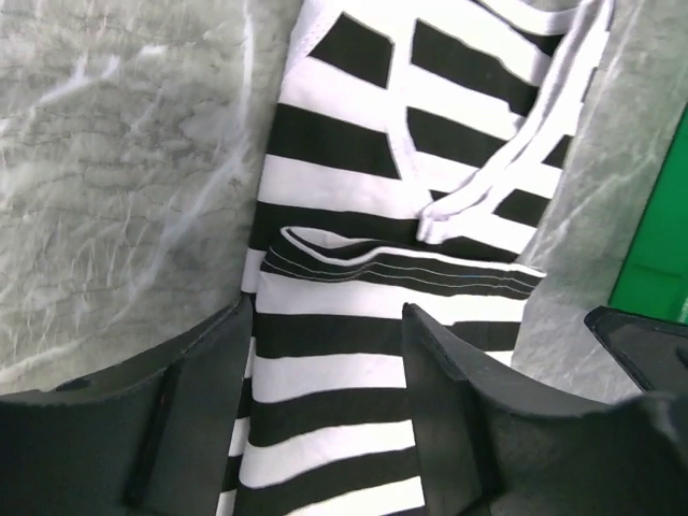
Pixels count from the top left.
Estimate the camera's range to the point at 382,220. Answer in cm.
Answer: Approximately 20.4 centimeters.
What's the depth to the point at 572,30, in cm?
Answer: About 23.5 centimeters from the camera.
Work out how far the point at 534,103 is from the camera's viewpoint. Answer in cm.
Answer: I'd estimate 25.0 centimeters.
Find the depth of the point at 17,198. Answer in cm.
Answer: Somewhere near 13.0 centimeters.
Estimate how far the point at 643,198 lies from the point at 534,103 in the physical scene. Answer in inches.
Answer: I get 8.8 inches.
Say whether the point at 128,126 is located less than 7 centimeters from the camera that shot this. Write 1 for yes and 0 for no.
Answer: 0
